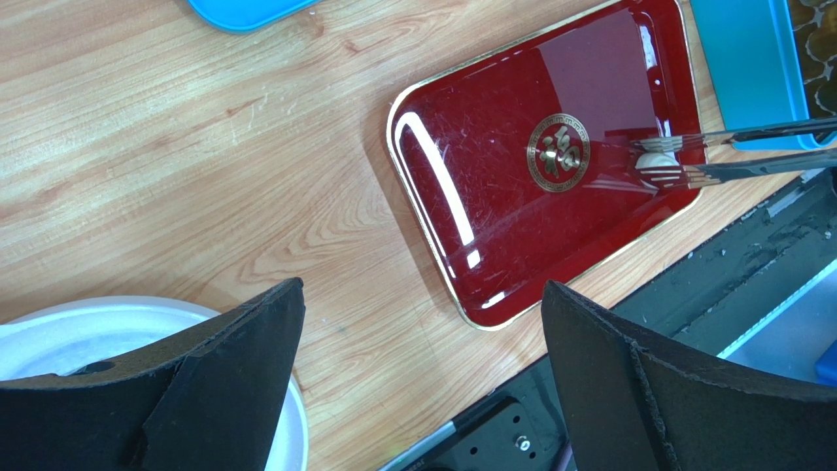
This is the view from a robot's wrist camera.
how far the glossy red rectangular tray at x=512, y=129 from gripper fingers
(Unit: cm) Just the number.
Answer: 17.6
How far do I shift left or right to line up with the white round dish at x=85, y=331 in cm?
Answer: 16.5 left
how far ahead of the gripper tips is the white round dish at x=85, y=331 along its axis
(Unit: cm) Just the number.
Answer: 1.5
